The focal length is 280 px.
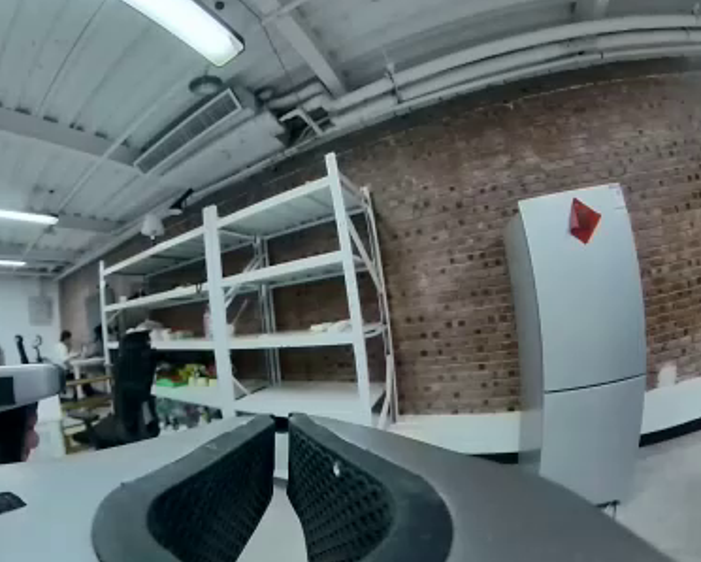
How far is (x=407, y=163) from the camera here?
2058mm

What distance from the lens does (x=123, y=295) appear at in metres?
2.68

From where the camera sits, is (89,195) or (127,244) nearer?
(89,195)

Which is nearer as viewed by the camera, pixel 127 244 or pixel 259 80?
pixel 259 80

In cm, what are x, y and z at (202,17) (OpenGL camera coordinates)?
(-58.4, 120.7, -88.5)

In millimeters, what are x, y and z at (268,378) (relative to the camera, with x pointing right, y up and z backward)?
(-677, -846, -2306)

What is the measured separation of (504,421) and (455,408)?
0.34m

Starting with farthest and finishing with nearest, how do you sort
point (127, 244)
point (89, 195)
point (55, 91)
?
1. point (127, 244)
2. point (89, 195)
3. point (55, 91)

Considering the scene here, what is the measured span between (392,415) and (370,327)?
0.69 m

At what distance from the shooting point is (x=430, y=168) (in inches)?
78.94

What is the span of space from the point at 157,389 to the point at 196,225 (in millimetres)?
1762

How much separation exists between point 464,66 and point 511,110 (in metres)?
0.46

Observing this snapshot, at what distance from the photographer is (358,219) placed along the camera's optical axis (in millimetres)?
2174

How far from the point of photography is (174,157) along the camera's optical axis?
81.89 inches

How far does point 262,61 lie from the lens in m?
1.64

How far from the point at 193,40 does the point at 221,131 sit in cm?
97.9

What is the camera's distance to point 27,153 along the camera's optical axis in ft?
4.69

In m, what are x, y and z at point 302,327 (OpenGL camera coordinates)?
(-0.382, -0.380, -2.288)

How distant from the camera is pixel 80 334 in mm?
3772

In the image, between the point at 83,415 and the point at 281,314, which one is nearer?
the point at 83,415

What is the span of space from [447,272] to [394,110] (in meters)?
1.29

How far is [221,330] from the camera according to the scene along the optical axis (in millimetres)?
1777

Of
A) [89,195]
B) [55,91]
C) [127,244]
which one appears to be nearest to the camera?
[55,91]
